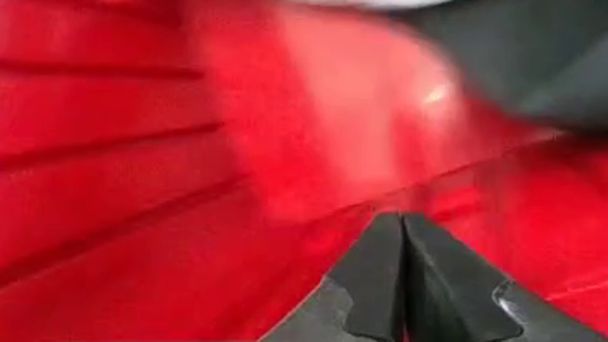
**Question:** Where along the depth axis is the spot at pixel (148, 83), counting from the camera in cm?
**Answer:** 20.4

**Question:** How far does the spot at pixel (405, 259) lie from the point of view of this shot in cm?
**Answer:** 8.6

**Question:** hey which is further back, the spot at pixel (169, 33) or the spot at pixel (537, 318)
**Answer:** spot at pixel (169, 33)

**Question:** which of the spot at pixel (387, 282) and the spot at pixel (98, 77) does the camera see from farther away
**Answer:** spot at pixel (98, 77)

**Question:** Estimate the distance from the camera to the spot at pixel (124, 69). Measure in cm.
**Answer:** 19.6

